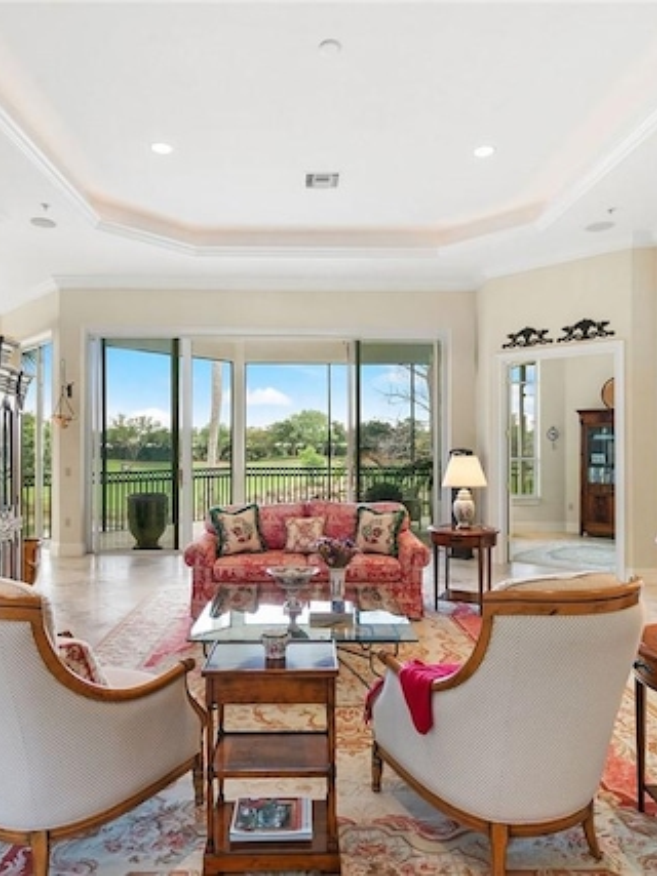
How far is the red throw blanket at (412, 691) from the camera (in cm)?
204.3
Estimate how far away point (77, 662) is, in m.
2.086
